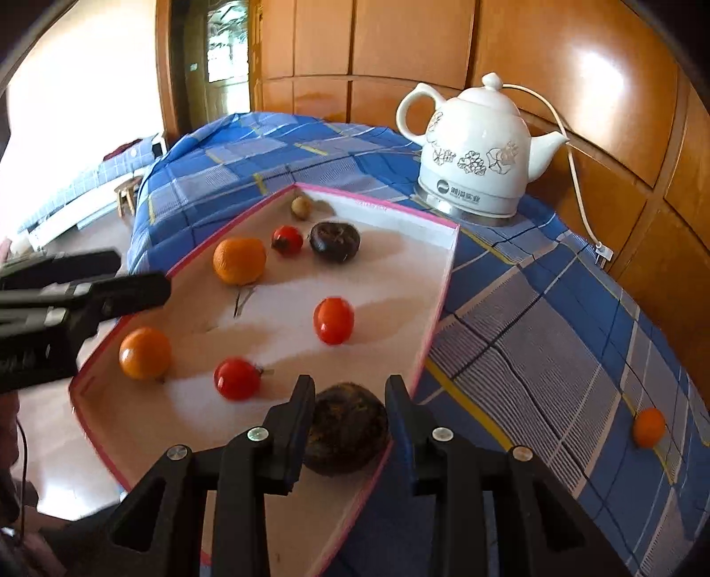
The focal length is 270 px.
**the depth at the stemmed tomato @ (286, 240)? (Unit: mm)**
219 millimetres.

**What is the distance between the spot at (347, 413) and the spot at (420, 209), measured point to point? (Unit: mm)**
275 millimetres.

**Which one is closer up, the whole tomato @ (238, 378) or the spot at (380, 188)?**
The whole tomato @ (238, 378).

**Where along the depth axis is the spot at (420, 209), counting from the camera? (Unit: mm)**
310 millimetres.

